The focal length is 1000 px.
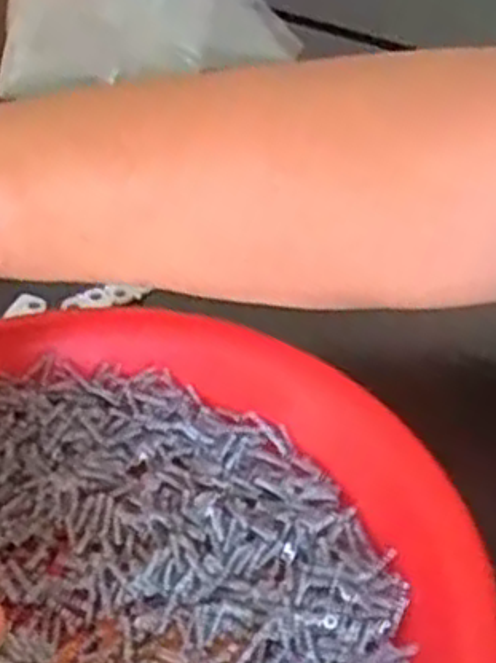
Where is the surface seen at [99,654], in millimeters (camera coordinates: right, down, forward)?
(-41, 91, 285)

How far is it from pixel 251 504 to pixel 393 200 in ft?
0.349

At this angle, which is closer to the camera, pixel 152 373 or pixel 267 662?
pixel 267 662

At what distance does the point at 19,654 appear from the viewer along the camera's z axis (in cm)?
28.3

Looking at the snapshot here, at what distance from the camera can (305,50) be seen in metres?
0.522

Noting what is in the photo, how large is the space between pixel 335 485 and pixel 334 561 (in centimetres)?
2.8

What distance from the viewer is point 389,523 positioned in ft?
1.010

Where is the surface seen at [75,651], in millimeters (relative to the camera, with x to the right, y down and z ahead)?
(-48, 90, 286)

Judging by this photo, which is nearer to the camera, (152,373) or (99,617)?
(99,617)

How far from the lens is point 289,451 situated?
0.333 meters

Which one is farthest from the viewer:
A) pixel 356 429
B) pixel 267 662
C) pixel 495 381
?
pixel 495 381

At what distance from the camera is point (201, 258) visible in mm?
304

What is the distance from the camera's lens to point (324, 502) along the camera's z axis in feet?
1.043

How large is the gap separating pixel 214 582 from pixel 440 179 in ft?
0.444

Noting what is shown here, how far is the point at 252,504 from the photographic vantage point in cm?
32.1

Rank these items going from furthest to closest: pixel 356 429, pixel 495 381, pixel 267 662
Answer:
pixel 495 381, pixel 356 429, pixel 267 662

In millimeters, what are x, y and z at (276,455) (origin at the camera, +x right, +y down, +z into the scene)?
(10, 41, 333)

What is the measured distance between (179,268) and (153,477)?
2.74 inches

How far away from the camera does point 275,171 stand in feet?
0.948

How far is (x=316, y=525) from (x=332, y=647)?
0.131 feet

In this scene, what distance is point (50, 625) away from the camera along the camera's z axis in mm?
291
